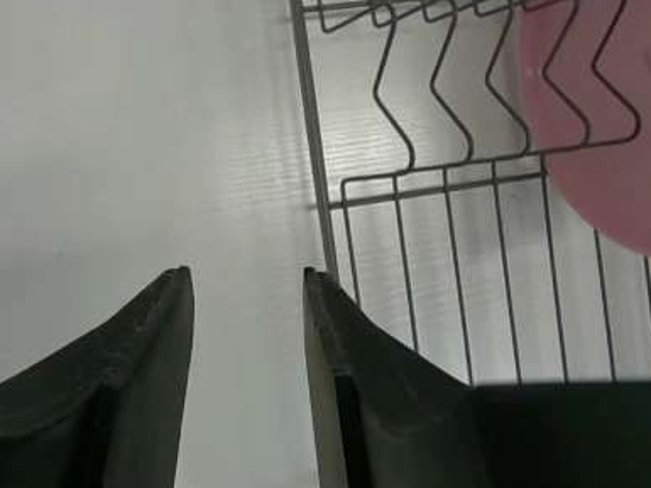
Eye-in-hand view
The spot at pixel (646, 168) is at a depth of 0.334 metres.
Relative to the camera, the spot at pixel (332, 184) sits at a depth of 0.387 metres.
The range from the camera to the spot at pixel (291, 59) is 0.374 metres.
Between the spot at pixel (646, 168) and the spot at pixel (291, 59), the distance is 0.194 metres.
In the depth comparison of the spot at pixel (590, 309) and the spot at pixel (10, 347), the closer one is the spot at pixel (10, 347).
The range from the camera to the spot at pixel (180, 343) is 0.133 metres.
